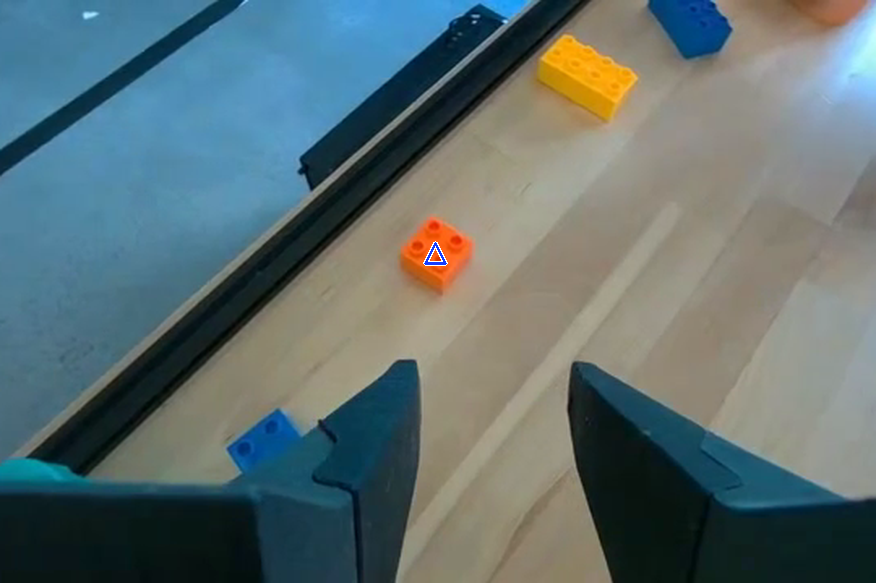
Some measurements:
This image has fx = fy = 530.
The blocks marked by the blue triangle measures 3.4cm across.
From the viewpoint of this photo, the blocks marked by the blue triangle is 31.2cm away.
